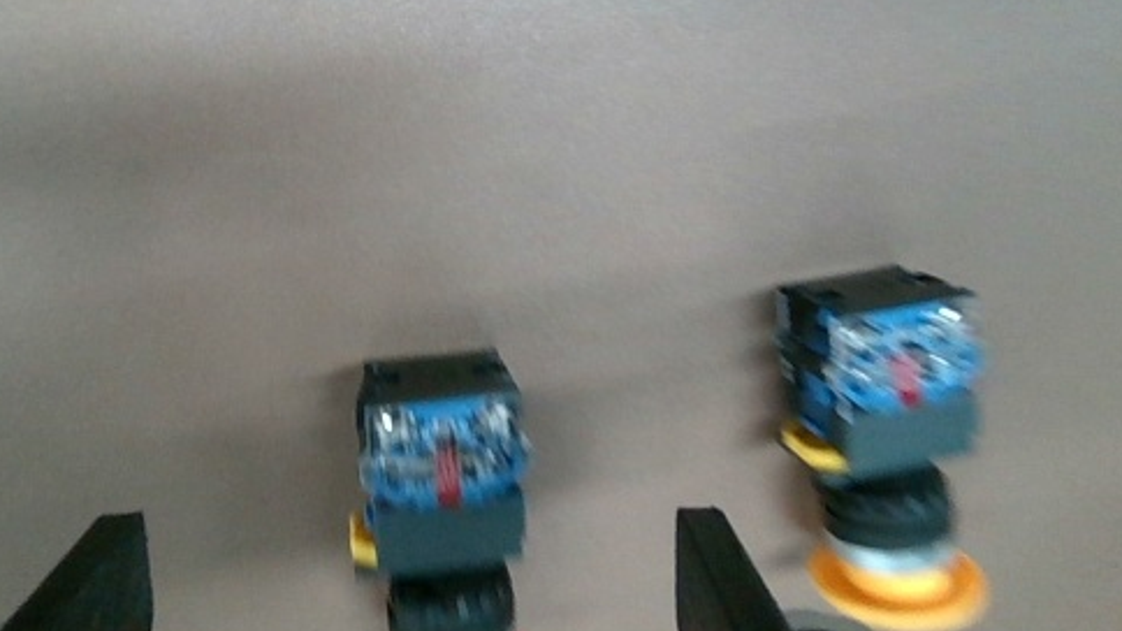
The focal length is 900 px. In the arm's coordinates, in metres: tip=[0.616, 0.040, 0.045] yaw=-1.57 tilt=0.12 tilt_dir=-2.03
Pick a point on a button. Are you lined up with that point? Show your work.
Button: pixel (448, 557)
Where the gripper would land: (406, 475)
Gap right in the picture ≈ 0.008 m
Gap up in the picture ≈ -0.019 m
Picture right, in the arm's axes = (cos(yaw), sin(yaw)) = (cos(-1.57), sin(-1.57)) = (0.001, -1.000)
Picture up, in the arm's axes = (-sin(yaw), cos(yaw)) = (1.000, 0.001)
Move = gap right * picture right + gap up * picture up = 0.008 * (0.001, -1.000) + (-0.019) * (1.000, 0.001) = (-0.019, -0.008) m
Goal = tip + move = (0.616, 0.040) + (-0.019, -0.008) = (0.597, 0.032) m
Distance to move = sqrt((-0.019)^2 + (-0.008)^2) = 0.021 m
Lined up (within 0.02 m)? 0.021 >= 0.02, so no
